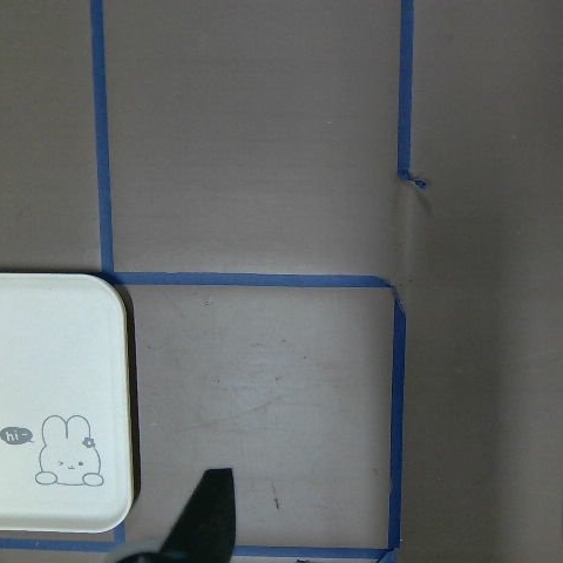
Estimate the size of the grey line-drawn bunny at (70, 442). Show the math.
Actual size ≈ 6.2 cm
Opposite edges: (69, 484), (71, 416)
Size in the image = √((71 − 69)² + (484 − 416)²) = 68 px
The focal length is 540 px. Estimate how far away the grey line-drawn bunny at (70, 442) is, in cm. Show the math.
Distance from the camera = focal length × actual size / size in the image = 540 × 6.2 / 68 = 49.2 cm
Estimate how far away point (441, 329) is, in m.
0.45
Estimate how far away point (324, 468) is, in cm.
46.7
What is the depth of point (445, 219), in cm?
43.7
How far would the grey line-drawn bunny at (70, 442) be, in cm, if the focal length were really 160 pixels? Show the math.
Distance from the camera = focal length × actual size / size in the image = 160 × 6.2 / 68 = 14.6 cm
